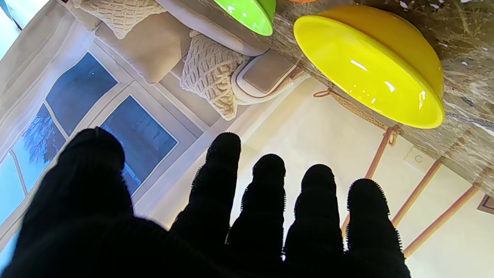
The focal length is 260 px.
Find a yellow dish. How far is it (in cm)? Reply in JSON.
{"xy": [396, 51], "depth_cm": 16.1}
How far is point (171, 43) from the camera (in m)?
0.740
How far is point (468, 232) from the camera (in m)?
0.434
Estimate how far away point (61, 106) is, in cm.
74.3
